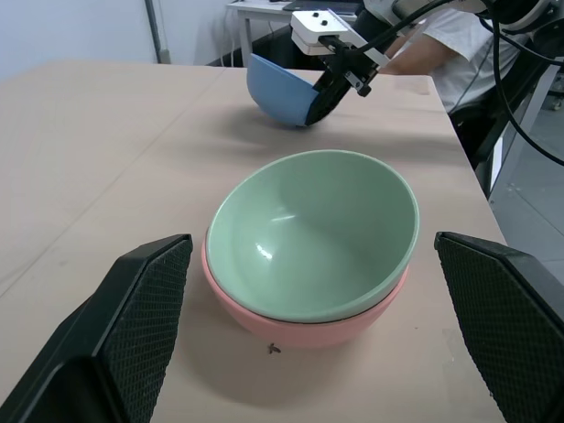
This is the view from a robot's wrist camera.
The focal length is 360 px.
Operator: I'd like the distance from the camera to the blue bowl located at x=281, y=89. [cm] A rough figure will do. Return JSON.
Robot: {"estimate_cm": 45}
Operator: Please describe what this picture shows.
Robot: A green bowl rests inside a pink bowl on a light tabletop between two black gripper fingers, while another robotic gripper holds a blue bowl in the background near a person in a white shirt.
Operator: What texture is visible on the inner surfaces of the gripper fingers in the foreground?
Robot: The inner surfaces have a fine, mesh-like texture.
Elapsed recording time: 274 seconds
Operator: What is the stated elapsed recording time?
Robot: 274 seconds
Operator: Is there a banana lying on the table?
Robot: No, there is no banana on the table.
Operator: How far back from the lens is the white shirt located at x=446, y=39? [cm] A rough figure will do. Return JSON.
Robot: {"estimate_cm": 84}
